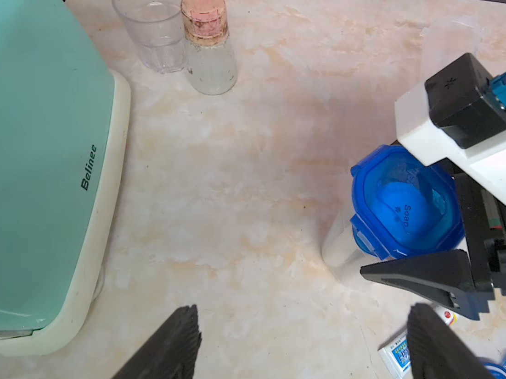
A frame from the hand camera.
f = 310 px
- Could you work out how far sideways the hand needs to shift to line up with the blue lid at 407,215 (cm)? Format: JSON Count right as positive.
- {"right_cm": 7.7}
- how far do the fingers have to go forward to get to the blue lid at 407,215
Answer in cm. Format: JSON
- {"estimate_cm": 11.5}
